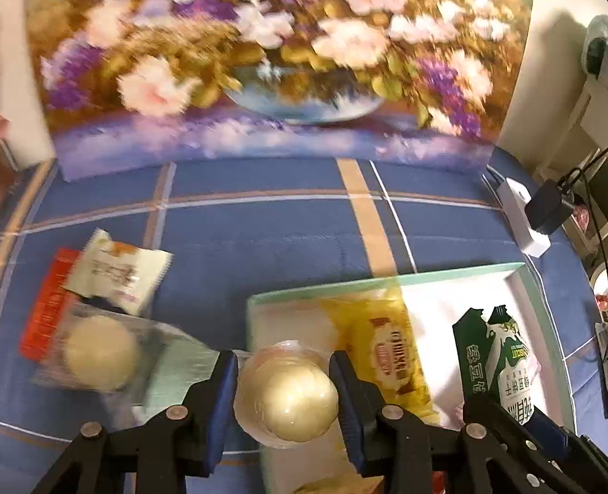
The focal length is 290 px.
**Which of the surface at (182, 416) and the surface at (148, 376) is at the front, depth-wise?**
I'd say the surface at (182, 416).

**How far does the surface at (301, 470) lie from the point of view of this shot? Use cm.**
It's 14.8 cm away.

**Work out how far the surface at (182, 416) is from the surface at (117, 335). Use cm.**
Close to 12.9 cm.

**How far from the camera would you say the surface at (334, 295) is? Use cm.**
I'd estimate 20.3 cm.

